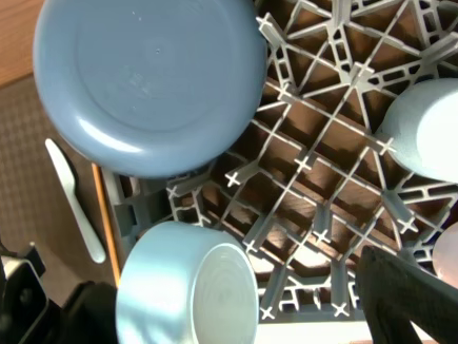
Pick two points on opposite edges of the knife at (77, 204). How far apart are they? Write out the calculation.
Physical span ≈ 17.0 cm
Opposite edges: (51, 139), (100, 262)
Span in the image = √((100 − 51)² + (262 − 139)²) = 132 px
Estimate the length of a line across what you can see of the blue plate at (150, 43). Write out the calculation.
Physical span ≈ 17.5 cm
Opposite edges: (35, 70), (264, 70)
Span in the image = 264 − 35 = 229 px
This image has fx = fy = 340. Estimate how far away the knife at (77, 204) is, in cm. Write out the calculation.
Depth = focal length × physical span ÷ span in the image = 340 × 17.0 ÷ 132 = 43.8 cm
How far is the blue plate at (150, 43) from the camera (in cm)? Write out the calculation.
Depth = focal length × physical span ÷ span in the image = 340 × 17.5 ÷ 229 = 26.0 cm
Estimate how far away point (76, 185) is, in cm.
43.6
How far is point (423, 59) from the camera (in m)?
0.266
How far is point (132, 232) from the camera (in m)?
0.308
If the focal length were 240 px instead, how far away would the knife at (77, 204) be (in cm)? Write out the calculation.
Depth = focal length × physical span ÷ span in the image = 240 × 17.0 ÷ 132 = 30.9 cm
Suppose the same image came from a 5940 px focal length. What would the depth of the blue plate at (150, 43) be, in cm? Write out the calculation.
Depth = focal length × physical span ÷ span in the image = 5940 × 17.5 ÷ 229 = 453.9 cm
